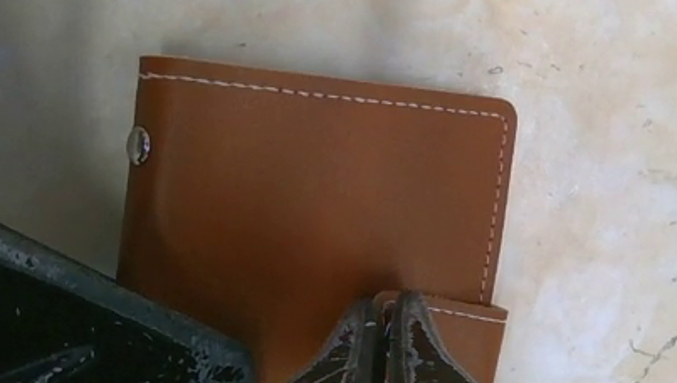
The card holder seen at column 308, row 197 has a depth from the camera of 13.7 centimetres.
In this image, the depth of point column 86, row 61 is roughly 14.8 centimetres.
The Euclidean distance from point column 86, row 61 to the card holder seen at column 308, row 197 measures 5.2 centimetres.
For point column 504, row 44 versus point column 345, row 104, closer to the camera is point column 345, row 104.
The depth of point column 271, row 98 is 13.0 centimetres.
Point column 115, row 32 is at a depth of 14.8 centimetres.
